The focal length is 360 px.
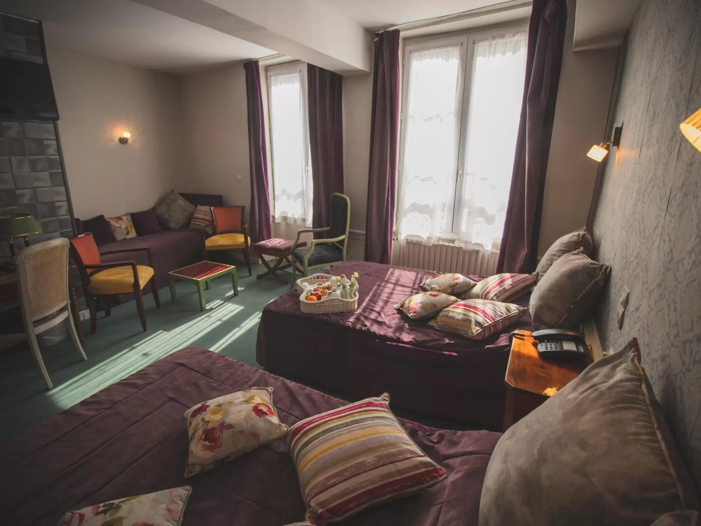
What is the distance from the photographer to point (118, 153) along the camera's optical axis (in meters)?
4.70

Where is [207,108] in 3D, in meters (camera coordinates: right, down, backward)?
(-2.08, -2.24, -5.25)

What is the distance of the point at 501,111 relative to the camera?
3299 mm

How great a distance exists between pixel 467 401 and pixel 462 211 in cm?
216

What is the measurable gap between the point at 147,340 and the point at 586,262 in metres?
3.34

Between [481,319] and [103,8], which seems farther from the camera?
[103,8]

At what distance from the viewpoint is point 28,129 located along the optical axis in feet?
9.92

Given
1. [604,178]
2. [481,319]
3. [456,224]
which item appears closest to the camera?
[481,319]

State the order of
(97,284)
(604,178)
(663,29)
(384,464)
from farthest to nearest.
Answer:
(97,284)
(604,178)
(663,29)
(384,464)

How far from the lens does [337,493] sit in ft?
3.47

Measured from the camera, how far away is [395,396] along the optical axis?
2213 mm

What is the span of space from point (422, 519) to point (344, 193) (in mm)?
3775

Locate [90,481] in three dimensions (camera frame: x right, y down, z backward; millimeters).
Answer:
(-843, 708, -1168)

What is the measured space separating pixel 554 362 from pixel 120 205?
5211 millimetres

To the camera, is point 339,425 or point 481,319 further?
point 481,319

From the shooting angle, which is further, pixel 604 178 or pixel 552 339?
pixel 604 178

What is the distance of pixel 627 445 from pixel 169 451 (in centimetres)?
136

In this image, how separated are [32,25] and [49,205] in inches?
57.5

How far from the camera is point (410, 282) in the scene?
2.96 m

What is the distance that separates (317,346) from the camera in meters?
2.39

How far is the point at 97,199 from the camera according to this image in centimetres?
452

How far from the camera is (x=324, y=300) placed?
2.45 m

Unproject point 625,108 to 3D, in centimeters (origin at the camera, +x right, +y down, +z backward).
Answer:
(167, -94, -221)
